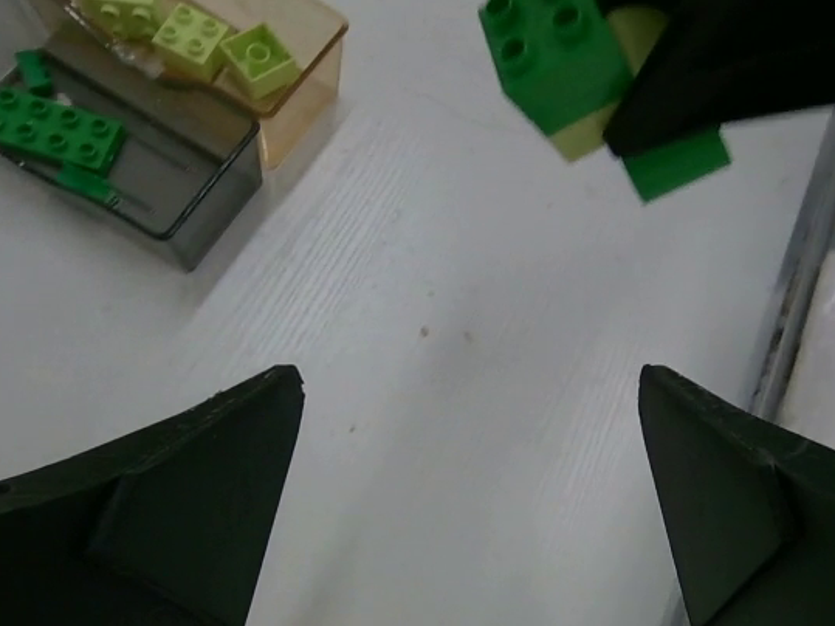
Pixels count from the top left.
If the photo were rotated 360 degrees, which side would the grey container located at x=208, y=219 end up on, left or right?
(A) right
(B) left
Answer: B
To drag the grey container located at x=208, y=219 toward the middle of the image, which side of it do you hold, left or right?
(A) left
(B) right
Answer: B
